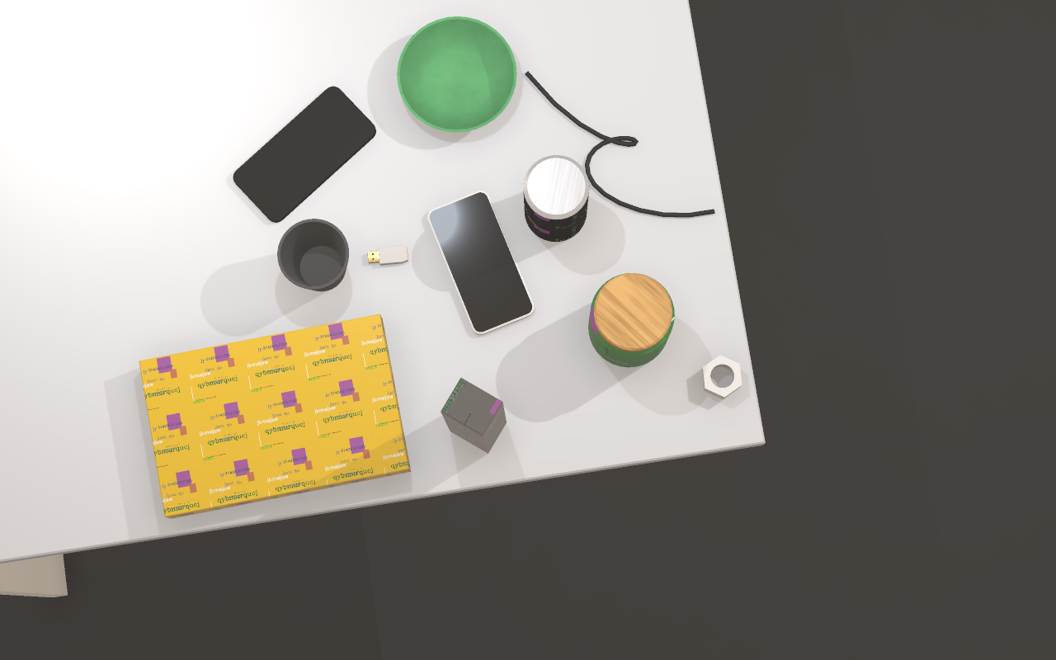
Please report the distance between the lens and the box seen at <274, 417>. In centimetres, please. Close to 197 cm.
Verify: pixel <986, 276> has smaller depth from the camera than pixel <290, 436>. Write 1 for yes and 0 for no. 0
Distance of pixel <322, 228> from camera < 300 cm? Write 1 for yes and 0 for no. 1
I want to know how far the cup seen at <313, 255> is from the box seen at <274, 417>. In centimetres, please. Just about 18 cm.
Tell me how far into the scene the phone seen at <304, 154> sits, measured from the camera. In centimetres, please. Approximately 204 cm.
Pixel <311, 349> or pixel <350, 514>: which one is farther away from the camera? Pixel <350, 514> is further away.
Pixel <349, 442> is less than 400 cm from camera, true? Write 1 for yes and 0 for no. 1
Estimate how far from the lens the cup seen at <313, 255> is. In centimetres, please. That's 203 cm.
